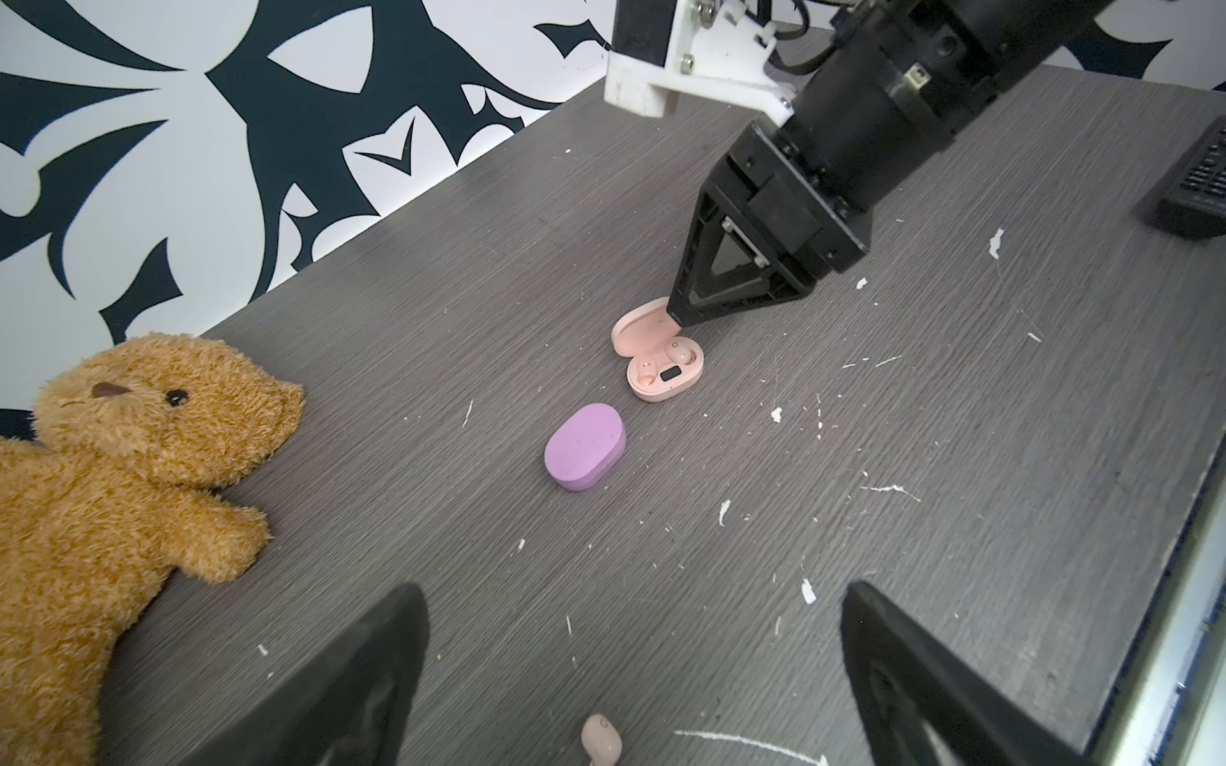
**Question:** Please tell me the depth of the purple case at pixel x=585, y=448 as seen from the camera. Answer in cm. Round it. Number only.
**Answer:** 29

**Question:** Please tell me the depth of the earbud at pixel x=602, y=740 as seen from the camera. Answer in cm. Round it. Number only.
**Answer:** 21

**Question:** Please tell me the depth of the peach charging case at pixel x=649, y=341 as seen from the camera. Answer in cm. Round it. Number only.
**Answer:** 32

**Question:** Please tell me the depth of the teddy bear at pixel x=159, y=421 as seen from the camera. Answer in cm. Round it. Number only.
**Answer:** 30

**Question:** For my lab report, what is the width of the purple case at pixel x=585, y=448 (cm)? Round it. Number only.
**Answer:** 6

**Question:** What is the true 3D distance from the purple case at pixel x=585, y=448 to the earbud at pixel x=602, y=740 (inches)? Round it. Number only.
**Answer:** 6

